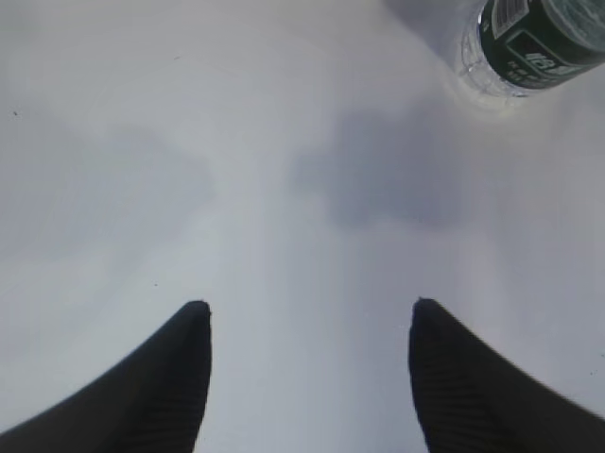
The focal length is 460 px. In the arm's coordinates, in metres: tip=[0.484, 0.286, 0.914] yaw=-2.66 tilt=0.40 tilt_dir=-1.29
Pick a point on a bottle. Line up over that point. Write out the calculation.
Bottle: pixel (524, 46)
Where the gripper would land: (286, 273)
Error right in the image ≈ 0.102 m
Error up in the image ≈ 0.109 m
Image right, in the arm's axes = (cos(yaw), sin(yaw)) = (cos(-2.66), sin(-2.66)) = (-0.886, -0.463)
Image up, in the arm's axes = (-sin(yaw), cos(yaw)) = (0.463, -0.886)
Move = error right × image right + error up × image up = 0.102 × (-0.886, -0.463) + 0.109 × (0.463, -0.886) = (-0.040, -0.144) m
Target = tip + move = (0.484, 0.286) + (-0.040, -0.144) = (0.444, 0.142) m
Length of the move = √((-0.040)² + (-0.144)²) = 0.149 m
Lined up before moving (within 0.02 m)? 0.149 ≥ 0.02, so no
